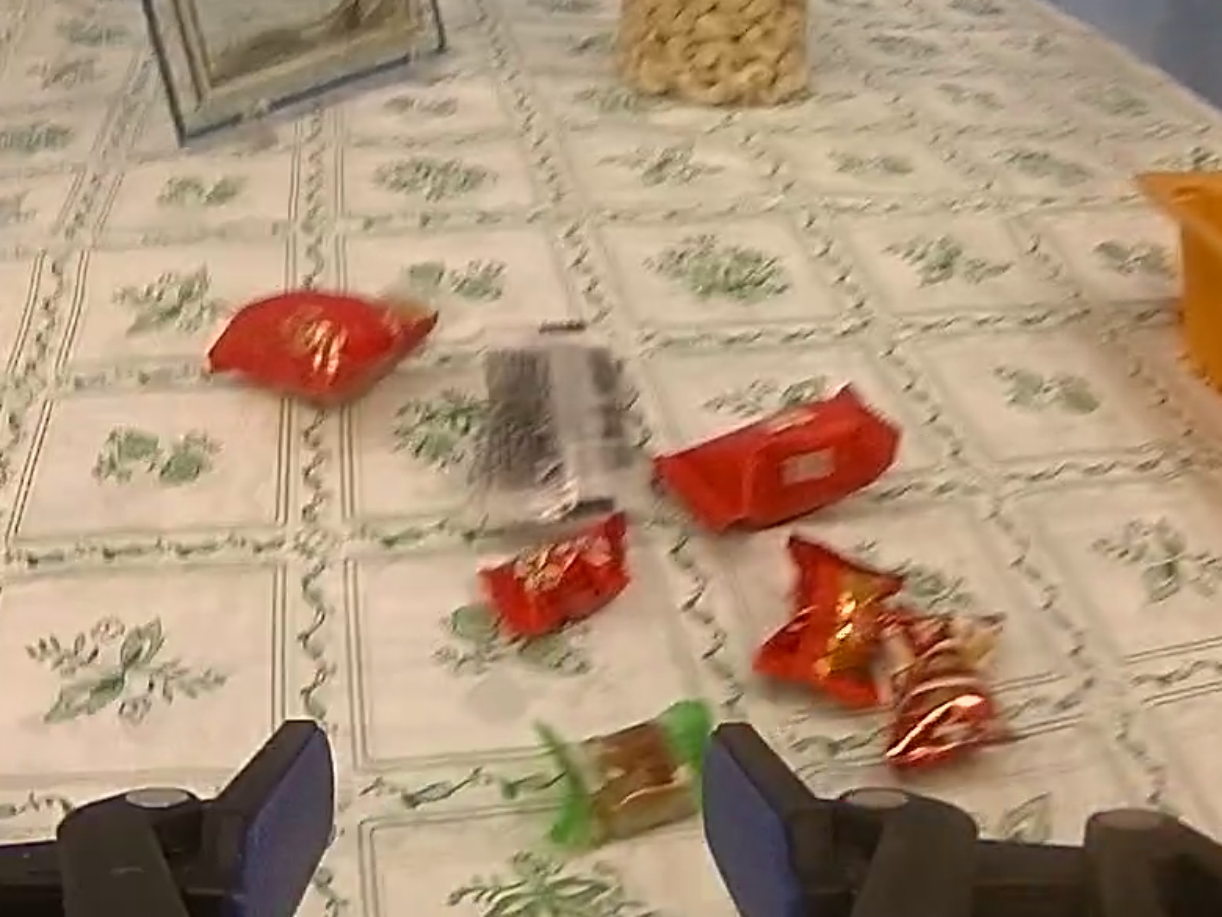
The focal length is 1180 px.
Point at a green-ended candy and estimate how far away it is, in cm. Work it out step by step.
Position in the image: (624, 776)
Opposite edges: (621, 729), (642, 833)
Apparent size = √((642 − 621)² + (833 − 729)²) = 106 px
Real size ≈ 2.4 cm
Distance = focal length × real size ÷ apparent size = 1180 × 2.4 ÷ 106 = 26.7 cm
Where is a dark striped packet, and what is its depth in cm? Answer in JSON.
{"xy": [549, 424], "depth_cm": 33.0}
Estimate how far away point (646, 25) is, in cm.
55.6
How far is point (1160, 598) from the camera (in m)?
0.303
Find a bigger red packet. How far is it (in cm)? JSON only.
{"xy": [780, 463], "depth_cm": 31.5}
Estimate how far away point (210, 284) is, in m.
0.419
